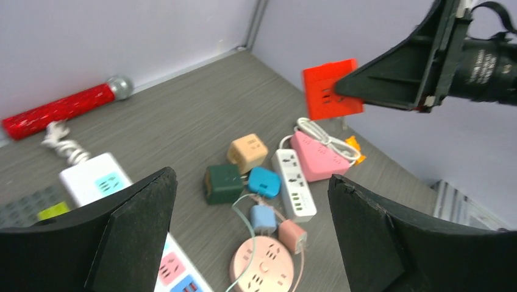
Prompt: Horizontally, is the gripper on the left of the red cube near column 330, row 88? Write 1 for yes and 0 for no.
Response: 1

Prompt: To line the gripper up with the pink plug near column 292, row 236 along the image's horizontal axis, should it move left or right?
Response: Right.

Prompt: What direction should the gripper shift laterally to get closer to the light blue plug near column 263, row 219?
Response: Right.

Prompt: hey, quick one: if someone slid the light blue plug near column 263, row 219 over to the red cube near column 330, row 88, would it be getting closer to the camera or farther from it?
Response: Closer.

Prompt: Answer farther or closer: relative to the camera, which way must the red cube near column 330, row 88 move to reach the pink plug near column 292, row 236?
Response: Farther.

